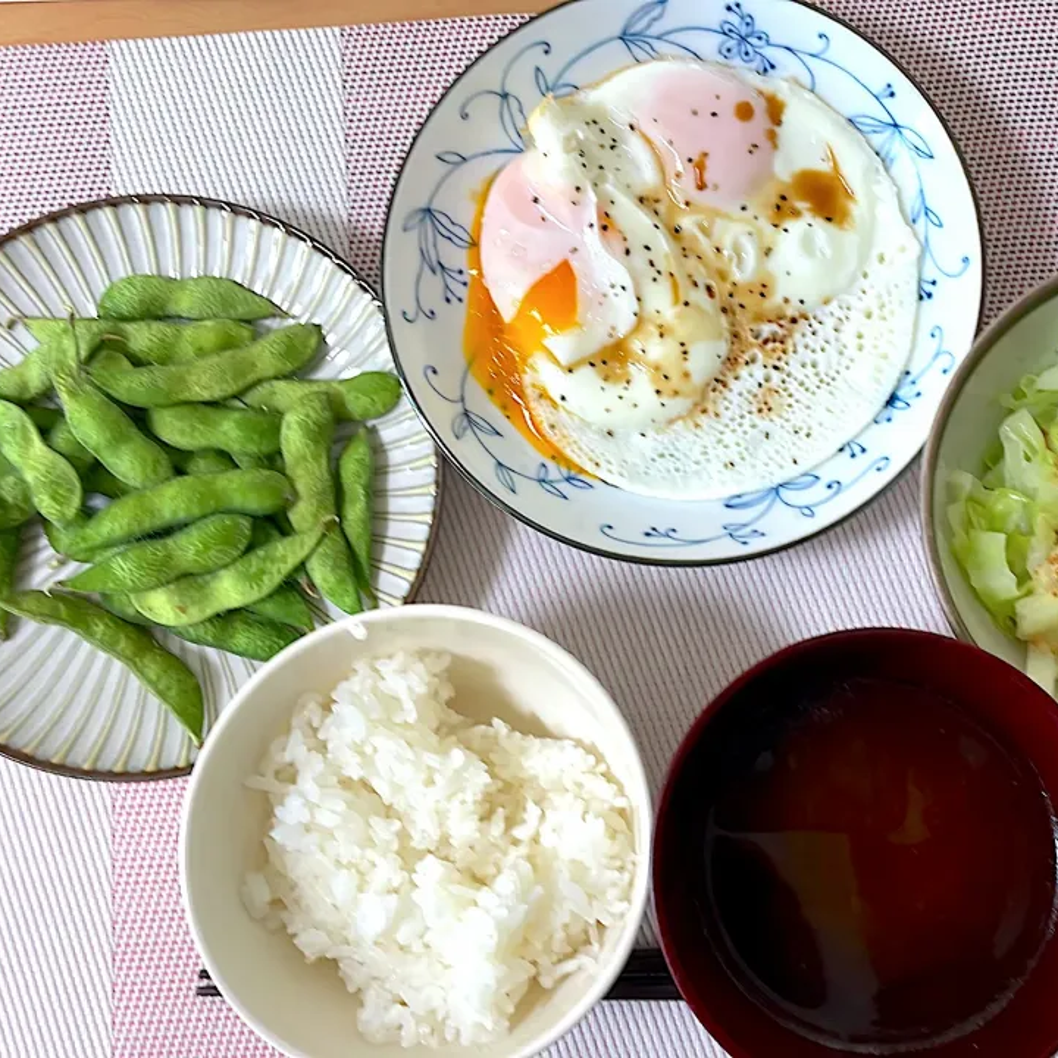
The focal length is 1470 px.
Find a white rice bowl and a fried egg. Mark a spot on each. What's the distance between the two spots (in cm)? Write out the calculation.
White rice bowl: pixel (437, 853), depth ~ 38.3 cm
Fried egg: pixel (691, 281), depth ~ 42.9 cm
Gap across the image ~ 17.0 cm
Depth gap = 42.9 - 38.3 = 4.6 cm
Straight-line distance = sqrt(gap across the image**2 + depth gap**2) = sqrt(17.0**2 + 4.6**2) = 17.6 cm
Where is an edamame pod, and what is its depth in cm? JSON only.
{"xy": [150, 337], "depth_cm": 42.2}
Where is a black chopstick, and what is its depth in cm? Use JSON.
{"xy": [626, 983], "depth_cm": 38.7}
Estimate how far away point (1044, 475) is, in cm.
39.7
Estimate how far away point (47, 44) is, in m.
0.45
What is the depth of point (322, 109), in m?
0.45
